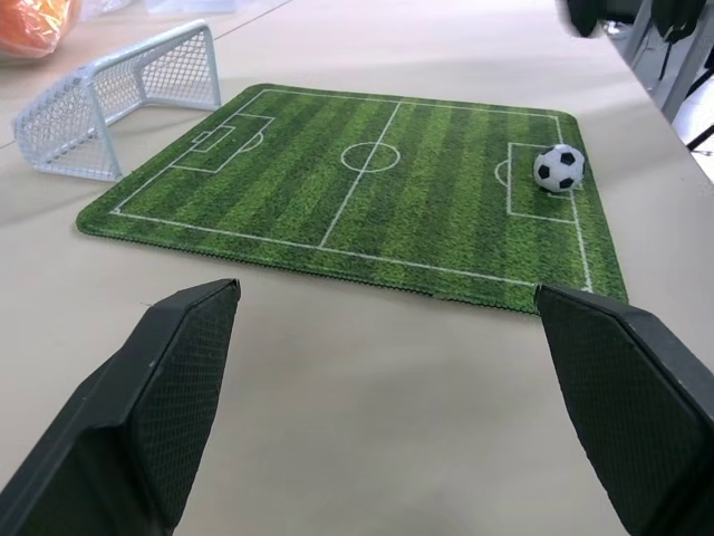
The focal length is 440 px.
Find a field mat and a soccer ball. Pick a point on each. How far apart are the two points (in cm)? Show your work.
Field mat: pixel (368, 190), depth ≈ 21.4 cm
Soccer ball: pixel (557, 168), depth ≈ 20.6 cm
Offset in the image plane ≈ 8.9 cm
Depth offset = 21.4 − 20.6 = 0.8 cm
Total distance = √(offset in the image plane² + depth offset²) = √(8.9² + 0.8²) = 8.9 cm
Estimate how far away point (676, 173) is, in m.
0.231
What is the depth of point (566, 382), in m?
0.090
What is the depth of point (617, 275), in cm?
16.6
